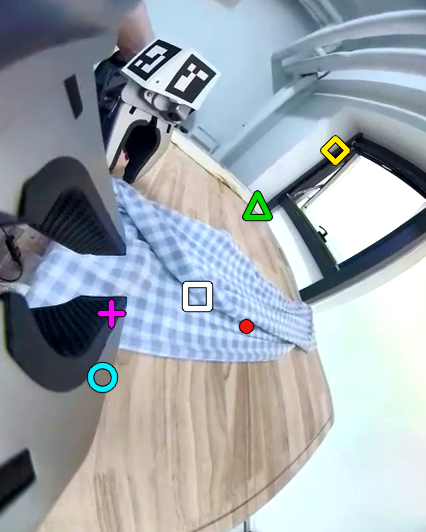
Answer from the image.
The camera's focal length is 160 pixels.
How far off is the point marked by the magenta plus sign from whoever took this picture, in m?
0.06m.
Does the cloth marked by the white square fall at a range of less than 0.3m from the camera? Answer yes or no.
yes
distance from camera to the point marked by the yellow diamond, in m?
The point marked by the yellow diamond sits about 1.02m away.
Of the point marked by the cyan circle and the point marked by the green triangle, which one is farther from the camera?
My answer is the point marked by the green triangle.
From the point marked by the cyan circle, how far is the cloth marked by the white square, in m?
About 0.17m.
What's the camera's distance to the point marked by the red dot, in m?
Close to 0.26m.
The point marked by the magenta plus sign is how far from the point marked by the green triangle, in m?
Approximately 0.93m.
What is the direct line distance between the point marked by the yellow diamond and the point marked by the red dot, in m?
1.63m or so.
